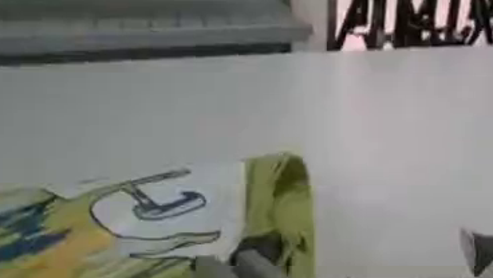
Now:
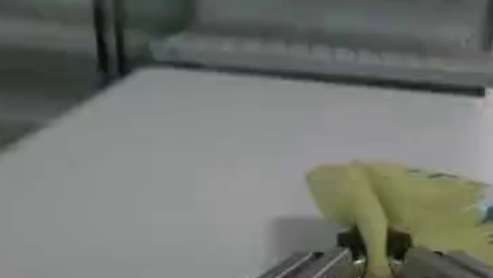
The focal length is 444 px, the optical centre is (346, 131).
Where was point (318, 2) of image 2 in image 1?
out of view
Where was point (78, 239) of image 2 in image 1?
out of view
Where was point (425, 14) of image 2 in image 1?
out of view
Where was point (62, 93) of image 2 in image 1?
out of view
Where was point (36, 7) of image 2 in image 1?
out of view
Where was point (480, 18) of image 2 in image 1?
out of view
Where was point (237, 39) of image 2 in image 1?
out of view
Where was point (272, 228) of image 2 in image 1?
out of view
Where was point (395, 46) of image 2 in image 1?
[178, 8]
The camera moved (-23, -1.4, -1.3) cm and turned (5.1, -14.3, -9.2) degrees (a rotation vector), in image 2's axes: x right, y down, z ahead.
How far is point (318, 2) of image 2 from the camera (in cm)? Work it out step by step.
In image 1: out of view, so can't triangulate
Depth ≈ 133.6 cm
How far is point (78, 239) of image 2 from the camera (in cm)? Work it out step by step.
In image 1: out of view, so can't triangulate
Depth ≈ 24.7 cm
